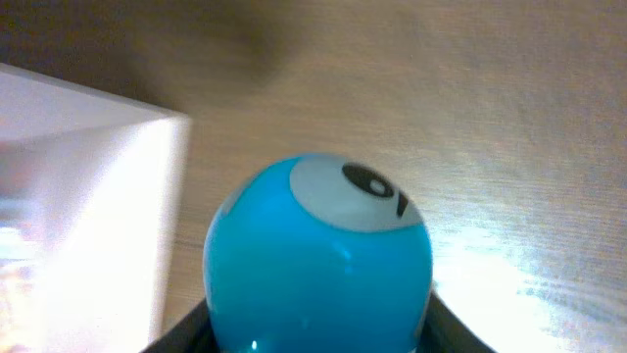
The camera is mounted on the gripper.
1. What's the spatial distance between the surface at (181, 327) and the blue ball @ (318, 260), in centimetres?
Approx. 3.2 cm.
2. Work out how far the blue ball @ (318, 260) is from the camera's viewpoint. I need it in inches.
Approx. 2.5 in.
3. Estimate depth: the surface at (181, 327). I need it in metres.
Approx. 0.066 m.
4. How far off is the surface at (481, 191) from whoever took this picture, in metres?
Approx. 0.176 m.
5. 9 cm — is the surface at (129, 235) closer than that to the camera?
No.
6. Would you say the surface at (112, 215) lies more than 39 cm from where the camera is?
No.
